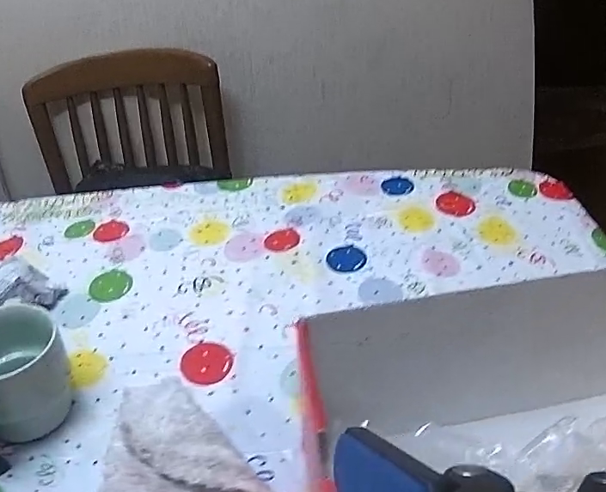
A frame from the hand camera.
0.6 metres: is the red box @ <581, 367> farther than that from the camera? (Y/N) N
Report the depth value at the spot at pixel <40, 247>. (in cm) 65.5 centimetres
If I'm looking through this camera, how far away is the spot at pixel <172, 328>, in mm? 523 millimetres
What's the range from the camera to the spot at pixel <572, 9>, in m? 2.774 metres
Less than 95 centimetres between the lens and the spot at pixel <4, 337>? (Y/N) Y
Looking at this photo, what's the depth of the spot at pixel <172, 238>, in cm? 64.8 centimetres
